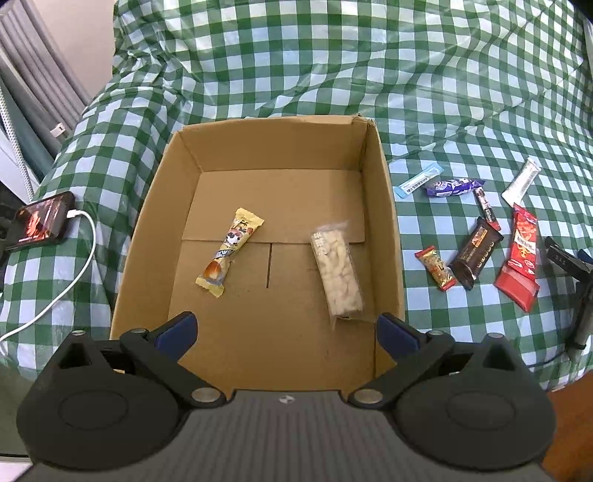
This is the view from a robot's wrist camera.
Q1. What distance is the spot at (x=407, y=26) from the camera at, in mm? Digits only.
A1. 381

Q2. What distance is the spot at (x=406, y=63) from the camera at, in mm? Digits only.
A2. 394

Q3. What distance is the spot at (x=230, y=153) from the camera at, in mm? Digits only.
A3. 400

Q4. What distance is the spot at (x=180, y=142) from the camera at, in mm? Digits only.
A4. 365

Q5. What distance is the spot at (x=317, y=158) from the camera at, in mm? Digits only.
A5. 399

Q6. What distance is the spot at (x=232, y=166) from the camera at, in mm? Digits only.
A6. 427

